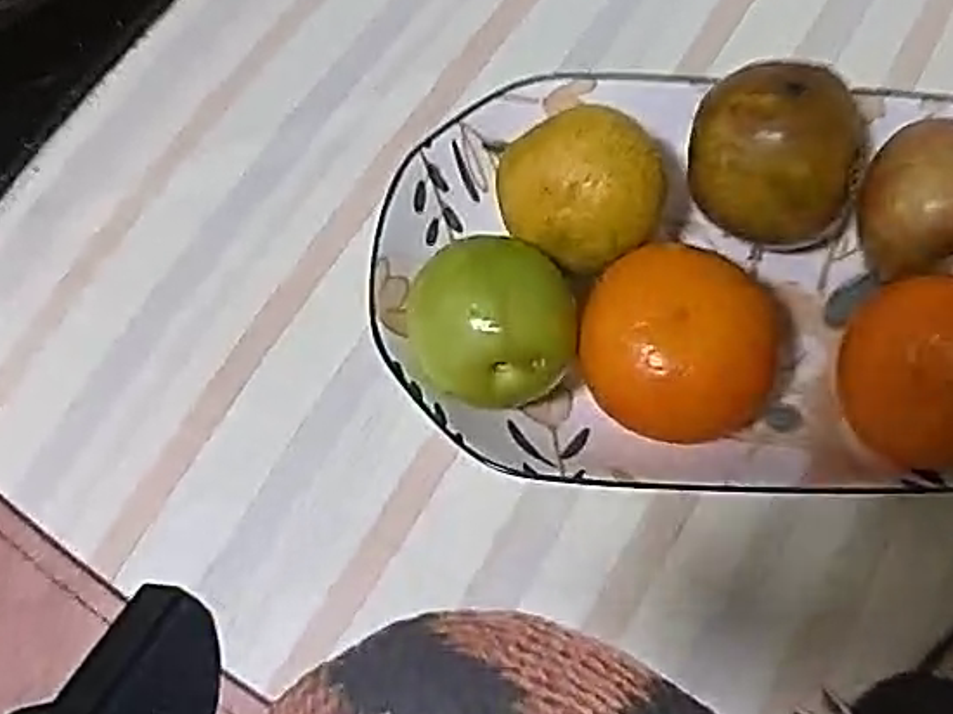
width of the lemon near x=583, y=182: 5.7cm
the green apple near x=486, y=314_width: 5.4cm
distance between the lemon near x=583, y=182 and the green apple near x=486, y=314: 5.6cm
